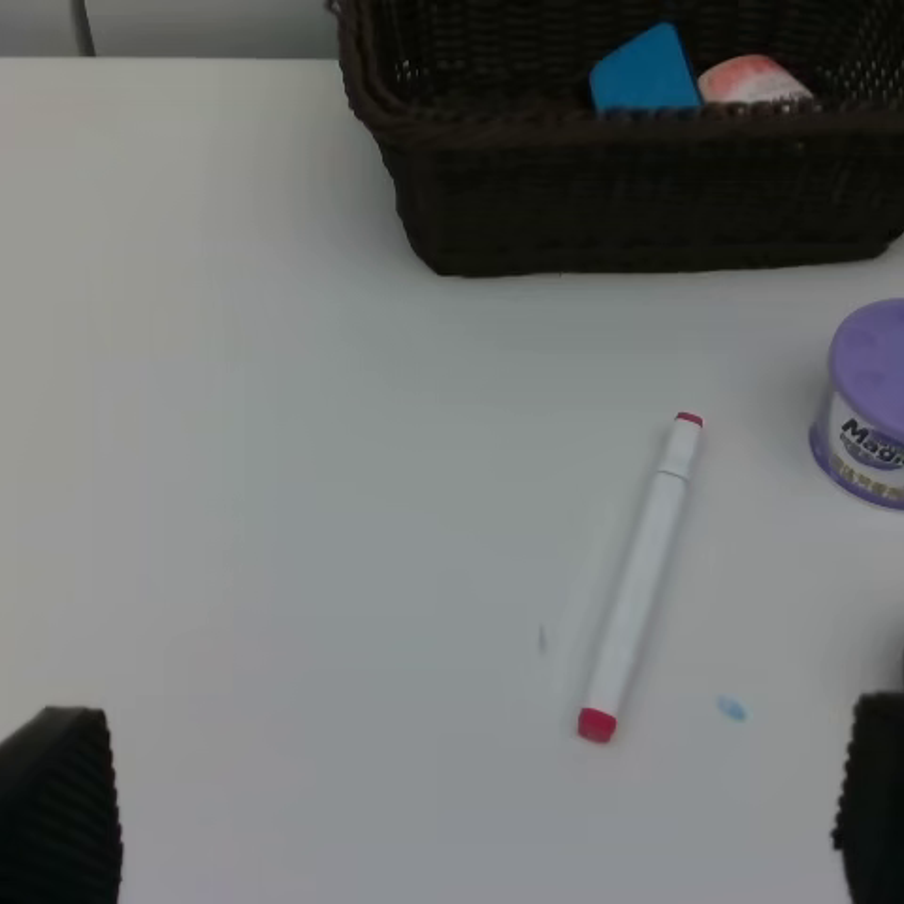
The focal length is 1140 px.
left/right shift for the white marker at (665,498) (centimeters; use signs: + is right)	+9
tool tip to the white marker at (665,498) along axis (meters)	0.33
